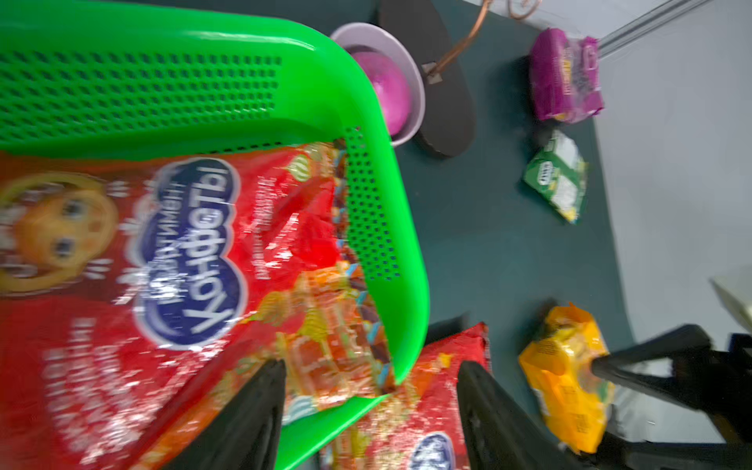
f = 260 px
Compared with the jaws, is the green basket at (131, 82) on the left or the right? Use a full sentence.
Relative to my fingers, the green basket is on my left.
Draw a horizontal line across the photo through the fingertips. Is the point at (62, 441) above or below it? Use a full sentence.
The point at (62, 441) appears below the fingertips in the photo.
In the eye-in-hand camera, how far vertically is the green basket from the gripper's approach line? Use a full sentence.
The TCP, moving up or down in the tool frame to center on the green basket, needs to go 3.5 inches up.
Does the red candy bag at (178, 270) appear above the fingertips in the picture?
Yes.
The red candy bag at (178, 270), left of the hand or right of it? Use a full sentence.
Horizontally, the red candy bag at (178, 270) is offset from the gripper to the left.
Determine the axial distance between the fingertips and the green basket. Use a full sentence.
The fingertips would draw even with the green basket after a forward move of 5.0 inches.
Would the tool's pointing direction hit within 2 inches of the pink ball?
no
